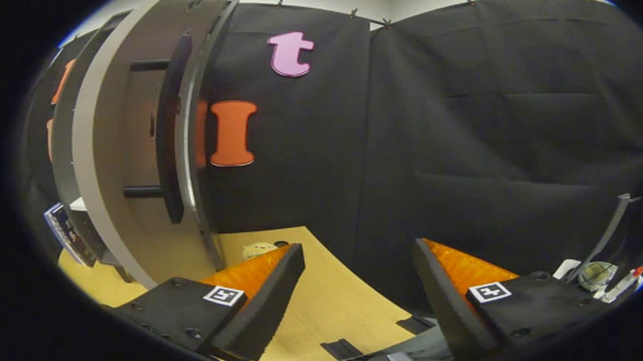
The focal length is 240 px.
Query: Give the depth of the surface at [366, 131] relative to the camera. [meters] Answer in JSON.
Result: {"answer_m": 1.087}
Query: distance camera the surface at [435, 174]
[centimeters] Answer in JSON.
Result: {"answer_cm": 79.5}
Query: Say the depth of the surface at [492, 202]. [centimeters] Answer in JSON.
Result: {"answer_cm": 61.6}
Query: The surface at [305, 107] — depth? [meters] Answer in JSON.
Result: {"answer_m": 0.967}
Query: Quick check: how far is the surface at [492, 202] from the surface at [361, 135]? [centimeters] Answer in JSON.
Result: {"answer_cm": 67.6}
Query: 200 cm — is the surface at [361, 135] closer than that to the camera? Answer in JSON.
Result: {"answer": true}
